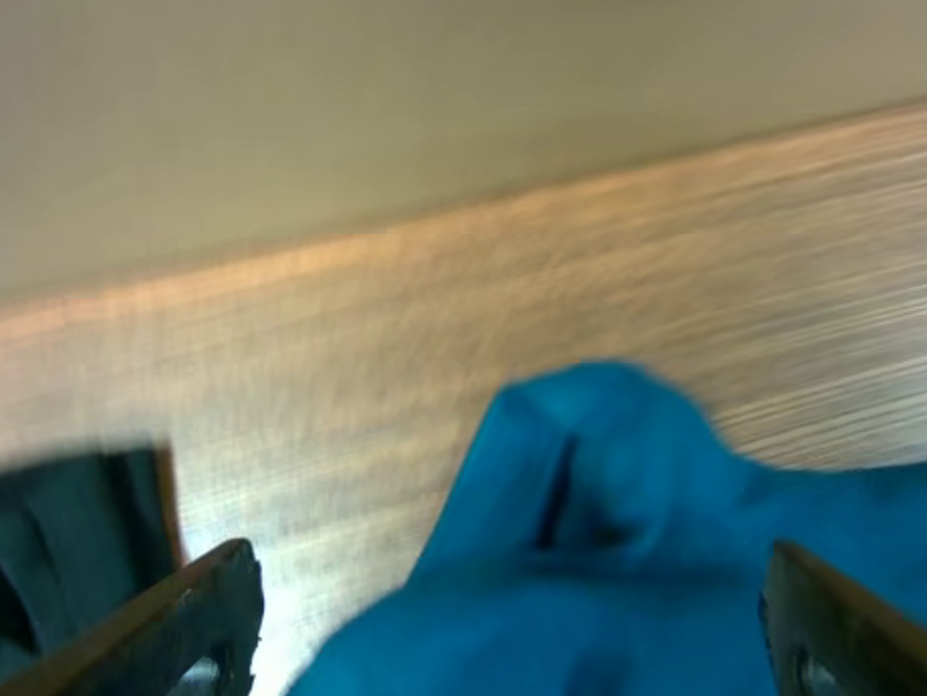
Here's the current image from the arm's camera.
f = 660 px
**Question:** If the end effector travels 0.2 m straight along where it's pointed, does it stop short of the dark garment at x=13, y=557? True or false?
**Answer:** False

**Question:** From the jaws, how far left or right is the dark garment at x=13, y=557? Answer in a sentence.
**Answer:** I'd say 0.140 m left.

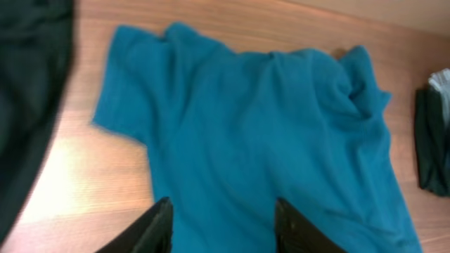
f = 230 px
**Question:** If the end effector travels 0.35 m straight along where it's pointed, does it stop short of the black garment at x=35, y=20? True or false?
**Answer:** False

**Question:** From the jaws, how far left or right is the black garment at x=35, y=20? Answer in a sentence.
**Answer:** I'd say 0.241 m left.

